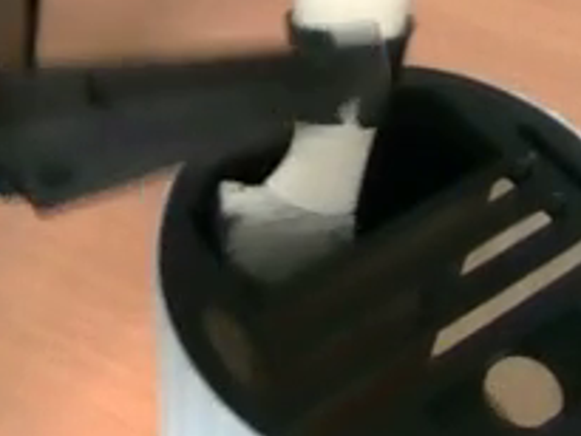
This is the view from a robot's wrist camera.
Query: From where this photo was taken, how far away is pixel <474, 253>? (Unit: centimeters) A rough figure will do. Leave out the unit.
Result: 29
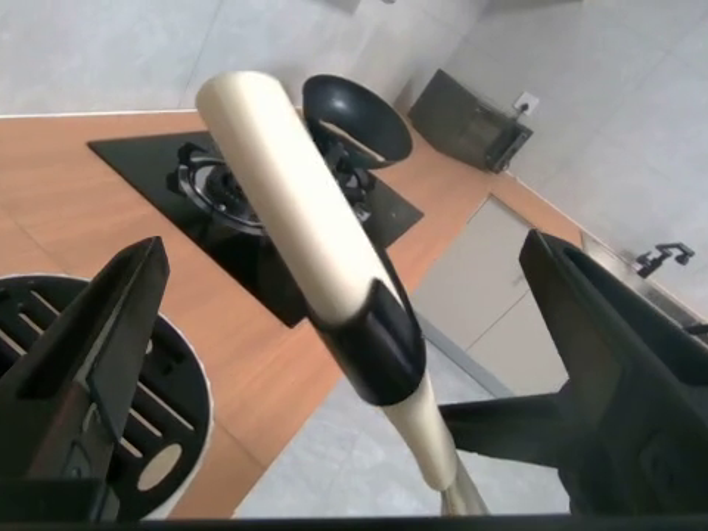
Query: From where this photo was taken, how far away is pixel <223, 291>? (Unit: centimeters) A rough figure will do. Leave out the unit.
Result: 66
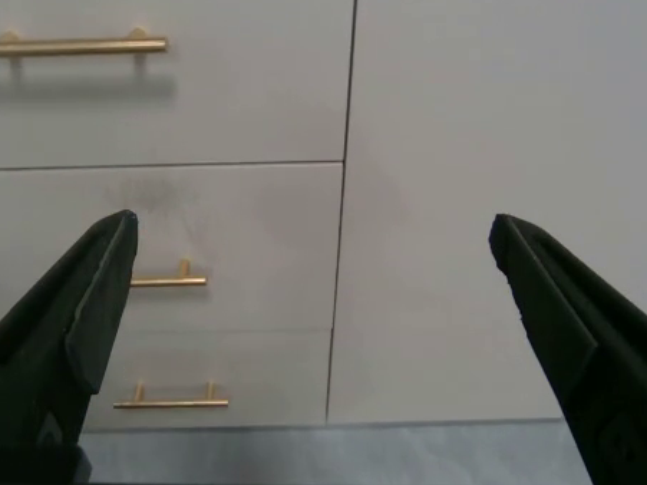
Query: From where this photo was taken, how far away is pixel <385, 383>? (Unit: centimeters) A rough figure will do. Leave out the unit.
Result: 64
